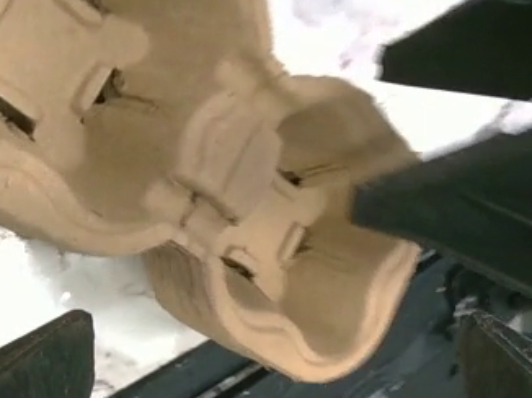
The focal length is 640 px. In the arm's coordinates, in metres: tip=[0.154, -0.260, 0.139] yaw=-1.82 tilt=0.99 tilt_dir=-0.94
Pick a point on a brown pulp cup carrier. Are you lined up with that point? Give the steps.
Brown pulp cup carrier: pixel (39, 23)
Where the gripper would land, going straight down: (43, 255)
Gap right in the image ≈ -0.013 m
Gap up in the image ≈ 0.078 m
Image right, in the arm's axes = (cos(yaw), sin(yaw)) = (cos(-1.82), sin(-1.82)) = (-0.247, -0.969)
Image up, in the arm's axes = (-sin(yaw), cos(yaw)) = (0.969, -0.247)
Move = gap right × image right + gap up × image up = -0.013 × (-0.247, -0.969) + 0.078 × (0.969, -0.247) = (0.079, -0.007) m
Target = tip + move = (0.154, -0.260) + (0.079, -0.007) = (0.233, -0.267) m
Distance to move = √(0.079² + (-0.007)²) = 0.079 m
Lined up (within 0.02 m)? 0.079 ≥ 0.02, so no
